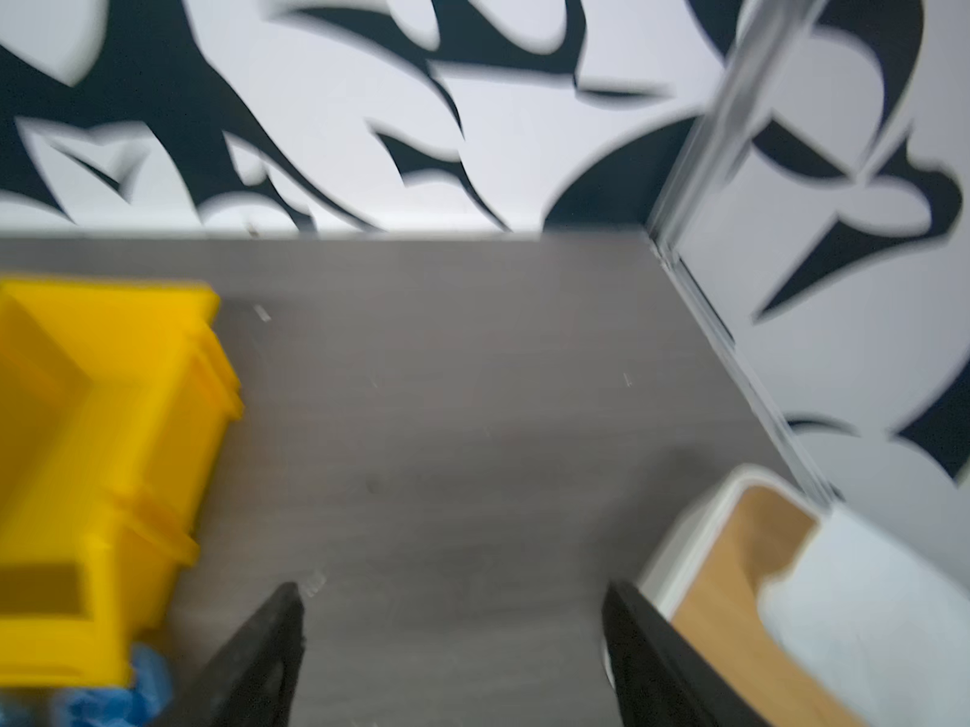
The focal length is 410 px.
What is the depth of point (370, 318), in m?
0.34
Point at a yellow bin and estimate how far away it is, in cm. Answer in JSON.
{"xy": [71, 400], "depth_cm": 25.5}
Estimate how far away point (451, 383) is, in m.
0.31
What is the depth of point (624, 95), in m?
0.40
